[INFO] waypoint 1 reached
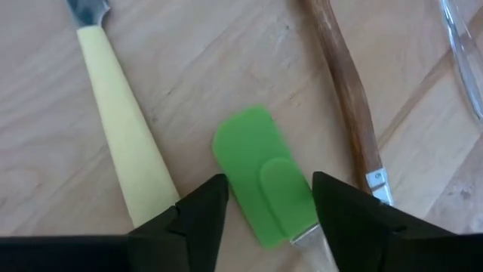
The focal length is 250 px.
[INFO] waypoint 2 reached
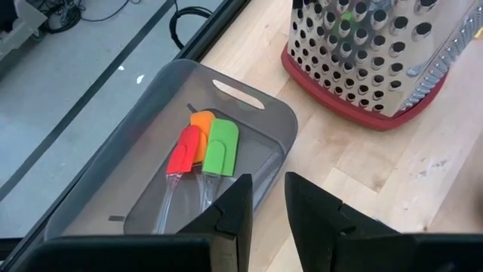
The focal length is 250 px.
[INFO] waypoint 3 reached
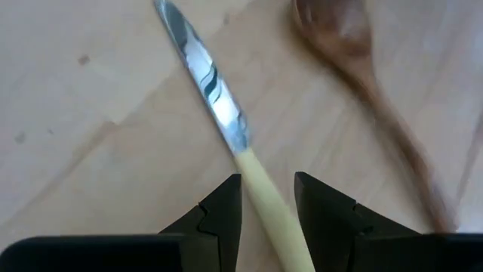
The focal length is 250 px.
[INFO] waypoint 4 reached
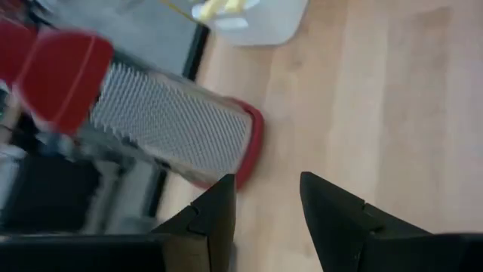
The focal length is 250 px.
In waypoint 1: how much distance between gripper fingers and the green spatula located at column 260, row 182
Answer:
That's about 0.011 m.
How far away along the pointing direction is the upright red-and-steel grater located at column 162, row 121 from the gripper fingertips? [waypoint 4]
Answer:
The upright red-and-steel grater located at column 162, row 121: 0.103 m.
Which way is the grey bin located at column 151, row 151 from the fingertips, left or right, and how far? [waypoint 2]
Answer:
That's 0.118 m to the left.
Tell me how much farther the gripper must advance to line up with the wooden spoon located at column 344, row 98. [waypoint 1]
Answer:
About 0.008 m along the axis.
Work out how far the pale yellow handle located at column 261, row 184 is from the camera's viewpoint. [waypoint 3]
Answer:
Estimated at 0.131 m.
